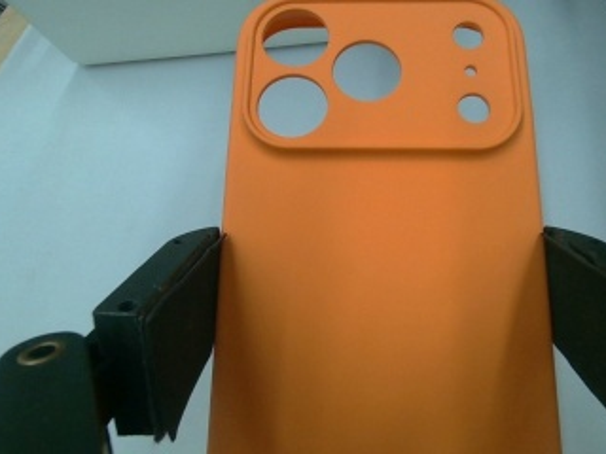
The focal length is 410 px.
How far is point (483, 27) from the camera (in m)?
0.094
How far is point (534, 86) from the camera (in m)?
0.237
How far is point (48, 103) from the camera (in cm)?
33.6
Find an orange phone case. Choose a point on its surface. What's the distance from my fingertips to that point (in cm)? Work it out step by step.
Where the fingertips would meet: pixel (370, 254), depth ≈ 11.4 cm
Orange phone case: pixel (383, 345), depth ≈ 8.1 cm
Forward = object depth - fingertip depth = 8.1 - 11.4 = -3.3 cm
Right of the fingertips ≈ 0.0 cm
Down from the fingertips ≈ 1.6 cm
Total distance = sqrt(forward^2 + right^2 + down^2) = sqrt((-3.3)^2 + 0.0^2 + 1.6^2) = 3.7 cm
